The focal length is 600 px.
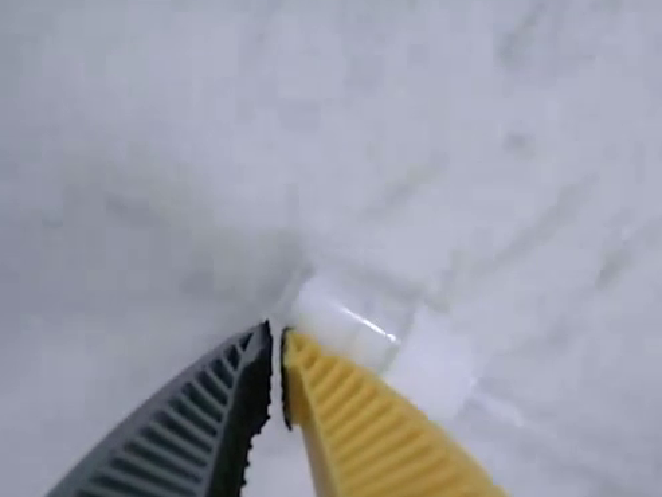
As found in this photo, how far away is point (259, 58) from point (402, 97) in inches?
1.25

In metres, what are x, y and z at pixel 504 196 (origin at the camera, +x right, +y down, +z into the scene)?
(0.040, -0.012, 0.139)

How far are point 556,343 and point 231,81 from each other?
0.098m

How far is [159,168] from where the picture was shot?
13.3cm

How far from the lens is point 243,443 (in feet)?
0.349

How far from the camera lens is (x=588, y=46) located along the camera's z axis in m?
0.132

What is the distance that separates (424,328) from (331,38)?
2.73 inches

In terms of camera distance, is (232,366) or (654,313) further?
(654,313)

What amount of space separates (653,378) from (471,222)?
0.063 metres

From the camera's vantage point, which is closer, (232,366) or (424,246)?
(232,366)

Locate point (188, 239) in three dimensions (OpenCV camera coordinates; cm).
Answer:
(-3.2, -0.2, 13.7)

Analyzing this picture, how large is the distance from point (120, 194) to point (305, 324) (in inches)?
1.99

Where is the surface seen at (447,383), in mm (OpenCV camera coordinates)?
(28, 33, 147)

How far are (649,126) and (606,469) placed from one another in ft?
0.286

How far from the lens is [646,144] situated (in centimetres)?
13.8

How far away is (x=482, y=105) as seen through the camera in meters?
0.134

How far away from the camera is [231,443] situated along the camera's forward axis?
0.100 metres

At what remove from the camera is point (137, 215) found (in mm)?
135

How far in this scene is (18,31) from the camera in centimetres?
12.5

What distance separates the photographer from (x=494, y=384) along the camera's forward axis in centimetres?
15.1
